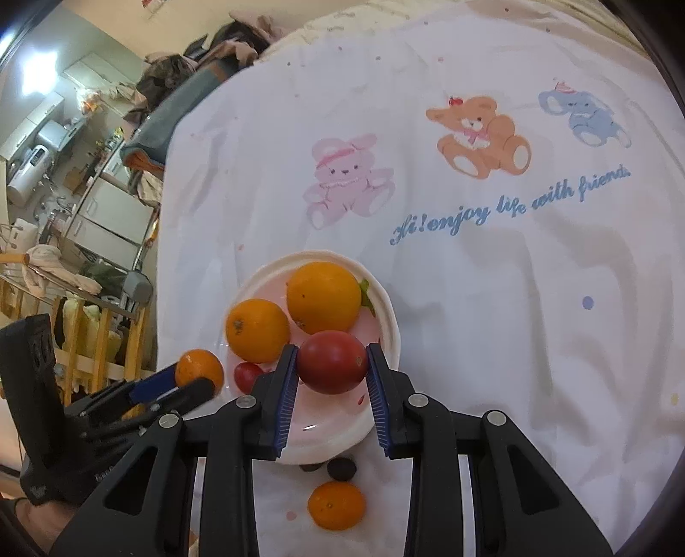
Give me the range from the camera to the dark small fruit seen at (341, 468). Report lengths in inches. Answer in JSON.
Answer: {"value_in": 6.9}
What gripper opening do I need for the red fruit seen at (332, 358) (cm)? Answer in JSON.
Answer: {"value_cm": 3.0}
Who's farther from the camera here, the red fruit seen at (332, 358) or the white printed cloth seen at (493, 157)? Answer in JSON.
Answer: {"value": "white printed cloth"}
